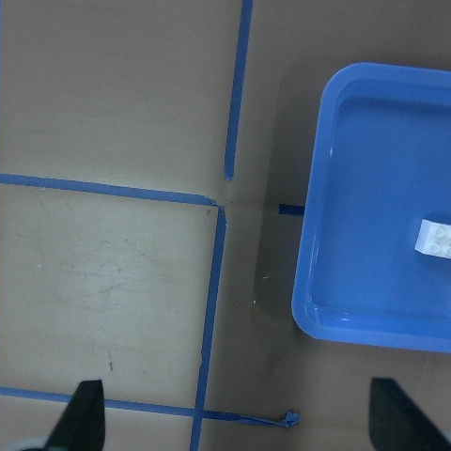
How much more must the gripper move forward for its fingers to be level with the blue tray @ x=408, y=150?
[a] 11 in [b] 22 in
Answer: a
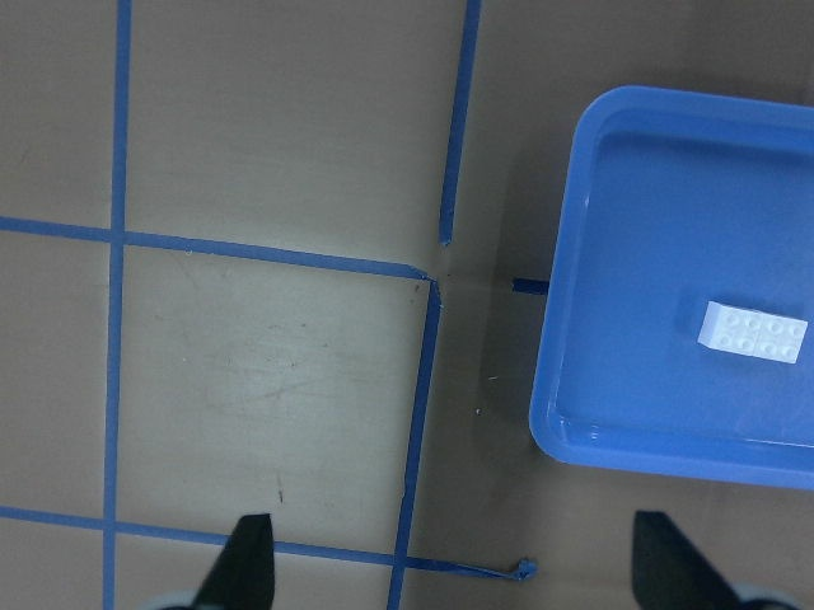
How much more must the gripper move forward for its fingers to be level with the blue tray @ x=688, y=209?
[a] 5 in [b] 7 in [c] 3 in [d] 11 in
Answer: d
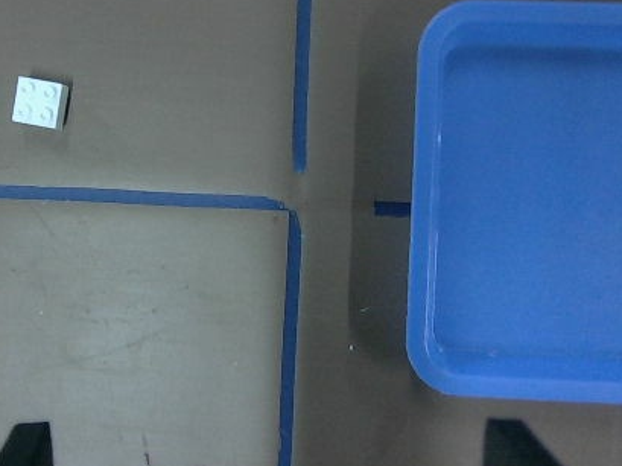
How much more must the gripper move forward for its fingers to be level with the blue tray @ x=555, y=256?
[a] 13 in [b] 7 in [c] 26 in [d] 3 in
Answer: a
